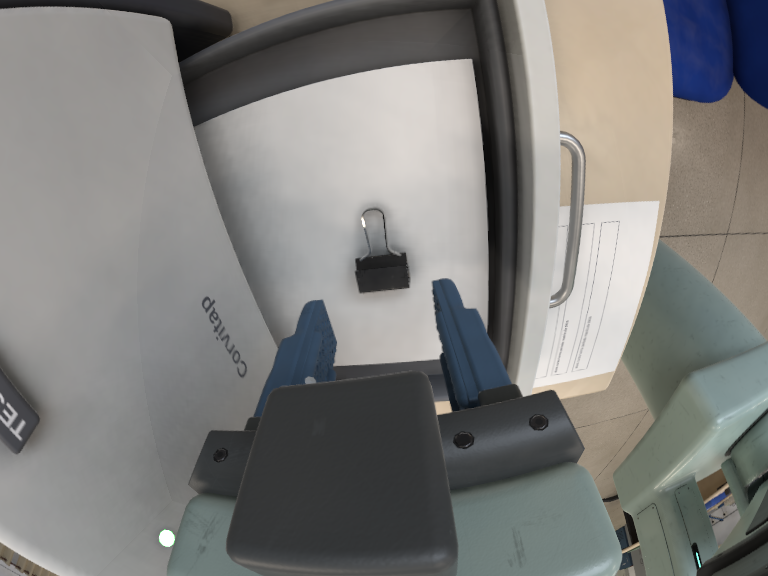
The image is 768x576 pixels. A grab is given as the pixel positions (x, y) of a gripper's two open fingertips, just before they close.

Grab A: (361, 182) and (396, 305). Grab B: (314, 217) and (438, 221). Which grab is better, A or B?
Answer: A

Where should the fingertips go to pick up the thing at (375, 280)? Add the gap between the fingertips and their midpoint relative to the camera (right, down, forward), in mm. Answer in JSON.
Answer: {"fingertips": [[327, 263], [437, 254]], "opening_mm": 71, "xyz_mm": [-2, -18, 197]}

